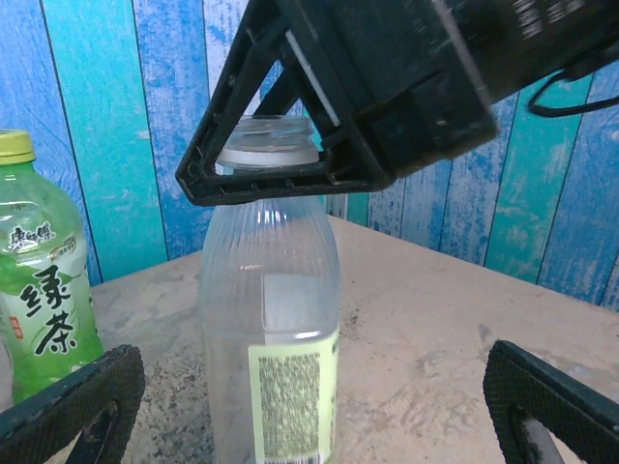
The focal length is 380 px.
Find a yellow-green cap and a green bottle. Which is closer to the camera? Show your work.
Yellow-green cap: pixel (15, 144), depth ≈ 22.4 cm
Green bottle: pixel (48, 328), depth ≈ 25.4 cm
Compare the depths: 22.4 < 25.4
Closer to the camera: yellow-green cap
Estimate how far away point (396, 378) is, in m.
0.347
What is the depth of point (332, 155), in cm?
10.8
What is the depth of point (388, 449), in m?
0.279
